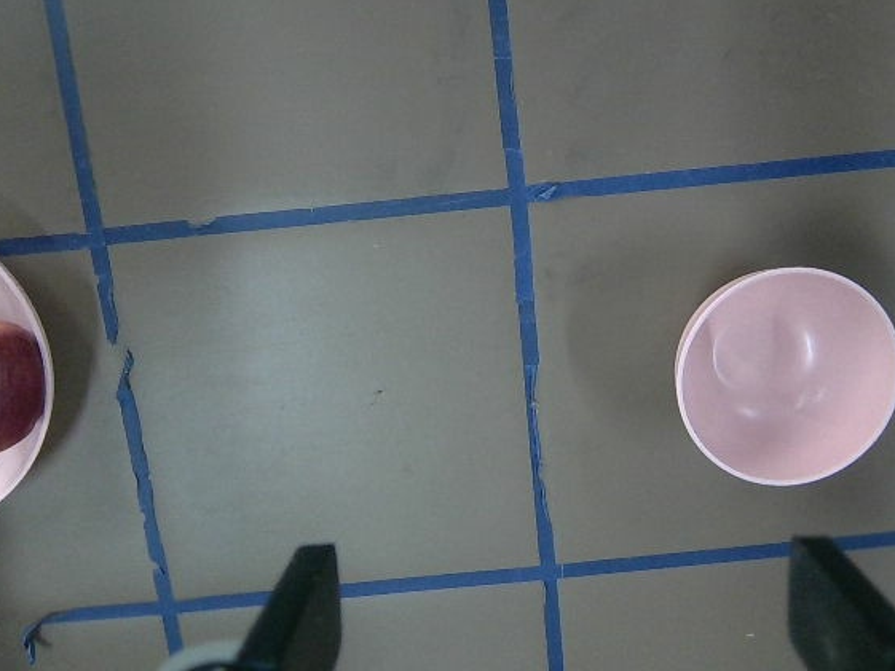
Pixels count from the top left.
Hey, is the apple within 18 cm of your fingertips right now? No.
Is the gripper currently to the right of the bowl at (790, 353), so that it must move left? No.
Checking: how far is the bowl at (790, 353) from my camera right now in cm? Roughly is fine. 43 cm from the camera.
